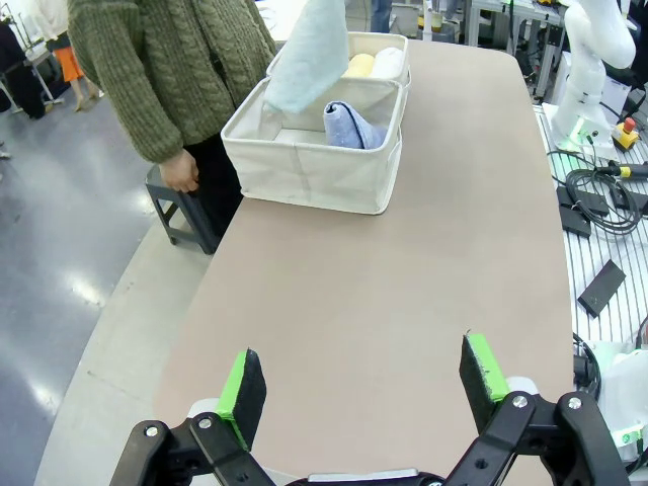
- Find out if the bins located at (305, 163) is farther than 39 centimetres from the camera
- Yes
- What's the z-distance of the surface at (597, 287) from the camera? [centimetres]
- Approximately 62.0 centimetres.
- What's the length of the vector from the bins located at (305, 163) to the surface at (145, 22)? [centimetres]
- Estimated: 48.2 centimetres.
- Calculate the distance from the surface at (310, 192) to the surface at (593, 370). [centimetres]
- Approximately 61.3 centimetres.
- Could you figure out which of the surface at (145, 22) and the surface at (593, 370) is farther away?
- Farther: the surface at (145, 22)
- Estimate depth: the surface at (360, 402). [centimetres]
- 44.8 centimetres.
